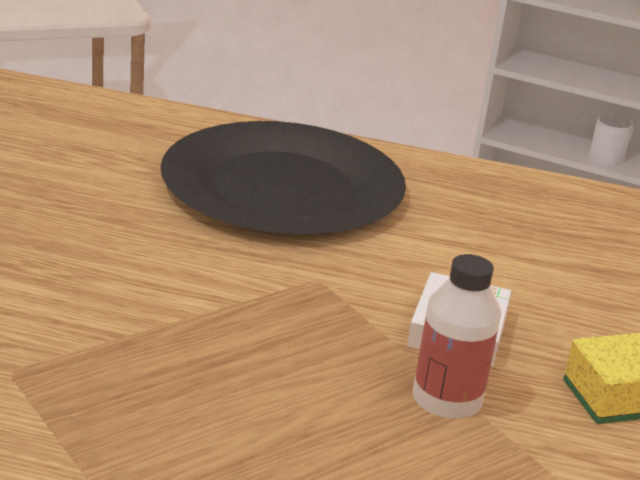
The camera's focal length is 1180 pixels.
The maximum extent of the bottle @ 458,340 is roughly 12 centimeters.
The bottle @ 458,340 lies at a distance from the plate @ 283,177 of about 39 centimeters.
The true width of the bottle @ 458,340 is 5 centimeters.
